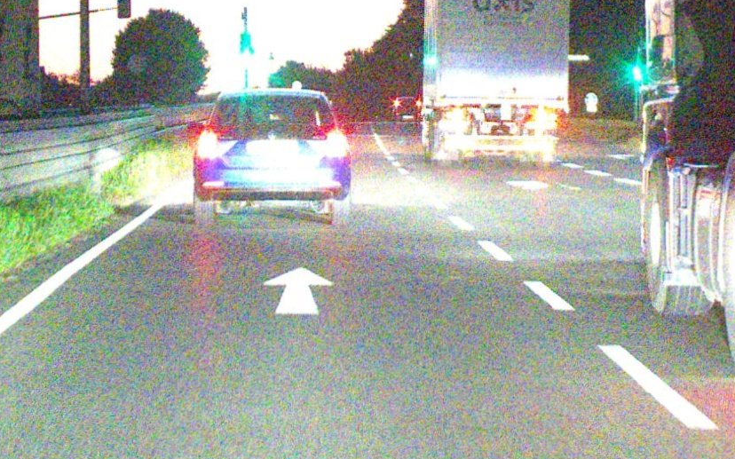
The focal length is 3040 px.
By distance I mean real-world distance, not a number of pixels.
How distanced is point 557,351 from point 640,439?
3.86 meters

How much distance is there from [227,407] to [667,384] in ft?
7.77

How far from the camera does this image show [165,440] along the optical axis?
41.0 feet

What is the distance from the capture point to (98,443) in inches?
490

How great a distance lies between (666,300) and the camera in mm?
20184

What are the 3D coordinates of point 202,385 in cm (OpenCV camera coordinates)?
(-79, 75, 1462)

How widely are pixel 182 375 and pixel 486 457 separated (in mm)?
3294

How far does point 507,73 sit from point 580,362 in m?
42.0

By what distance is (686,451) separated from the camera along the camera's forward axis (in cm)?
1237

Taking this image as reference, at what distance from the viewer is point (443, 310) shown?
756 inches

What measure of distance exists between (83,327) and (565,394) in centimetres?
447

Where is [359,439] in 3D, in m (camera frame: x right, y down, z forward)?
(-0.03, 0.86, 12.61)

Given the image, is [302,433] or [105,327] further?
[105,327]

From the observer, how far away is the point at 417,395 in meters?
14.3

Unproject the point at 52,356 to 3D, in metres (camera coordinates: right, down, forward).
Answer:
(-1.67, 0.67, 16.11)

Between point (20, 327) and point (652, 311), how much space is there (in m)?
4.16

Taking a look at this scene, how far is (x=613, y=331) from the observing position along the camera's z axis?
17.8 metres

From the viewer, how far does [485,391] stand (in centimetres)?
1432

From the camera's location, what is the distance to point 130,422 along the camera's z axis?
13.2 meters
